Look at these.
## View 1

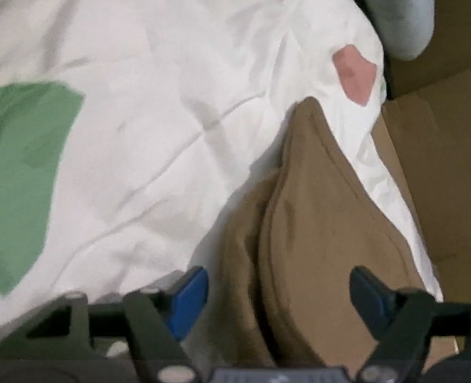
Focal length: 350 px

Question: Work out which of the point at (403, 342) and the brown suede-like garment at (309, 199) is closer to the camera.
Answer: The point at (403, 342)

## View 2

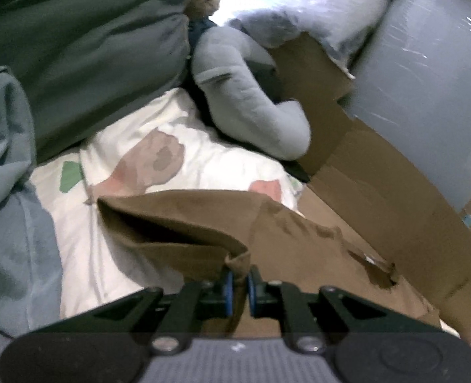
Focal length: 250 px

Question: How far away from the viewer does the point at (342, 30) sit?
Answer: 40.4 cm

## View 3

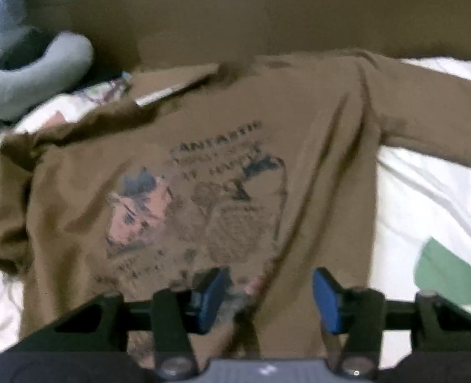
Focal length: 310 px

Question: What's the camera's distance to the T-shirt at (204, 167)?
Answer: 35.4 cm

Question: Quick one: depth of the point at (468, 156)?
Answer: 27.5 cm

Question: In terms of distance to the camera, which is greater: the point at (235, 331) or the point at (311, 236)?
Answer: The point at (311, 236)

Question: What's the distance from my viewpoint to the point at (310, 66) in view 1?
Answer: 24.8 cm

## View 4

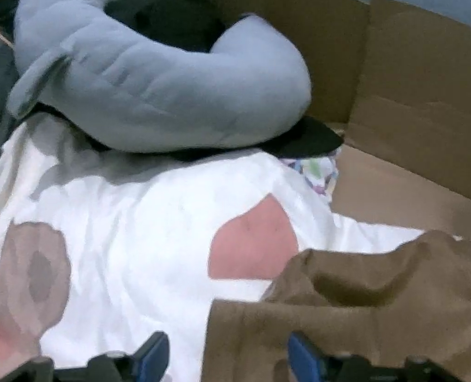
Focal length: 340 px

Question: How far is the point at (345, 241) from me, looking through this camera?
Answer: 28.9 cm

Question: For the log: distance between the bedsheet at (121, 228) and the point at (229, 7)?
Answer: 31.1 cm

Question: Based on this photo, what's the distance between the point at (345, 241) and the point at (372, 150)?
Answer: 22.0 cm

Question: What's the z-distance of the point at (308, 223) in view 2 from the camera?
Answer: 38.0 cm

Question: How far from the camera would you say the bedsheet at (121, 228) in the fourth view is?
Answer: 22.0 cm

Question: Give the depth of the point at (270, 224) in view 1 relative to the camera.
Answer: 15.1 cm

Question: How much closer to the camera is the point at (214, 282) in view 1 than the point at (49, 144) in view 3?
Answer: 24.8 cm

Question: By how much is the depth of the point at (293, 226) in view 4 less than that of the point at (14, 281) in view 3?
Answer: 6.3 cm

